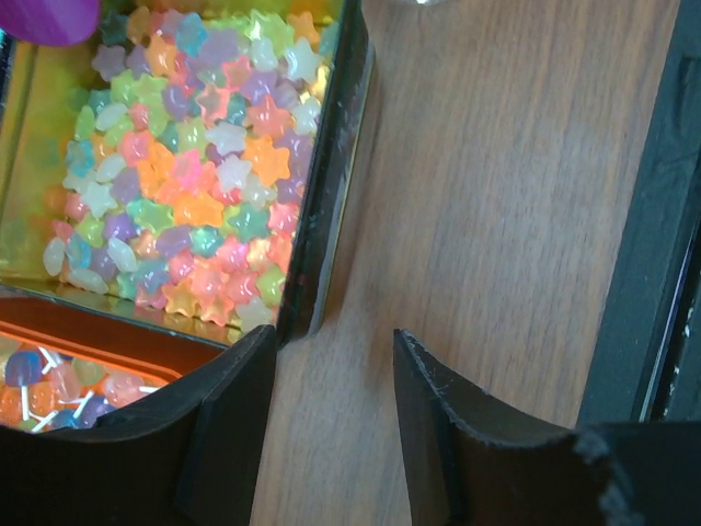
Input: How far does the scoop at x=45, y=22 sit from the gripper fingertips (meters)? Number only.
Output: 0.216
